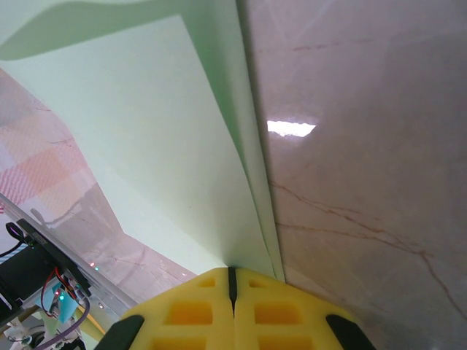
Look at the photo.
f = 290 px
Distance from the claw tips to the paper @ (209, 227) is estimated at 21 millimetres.
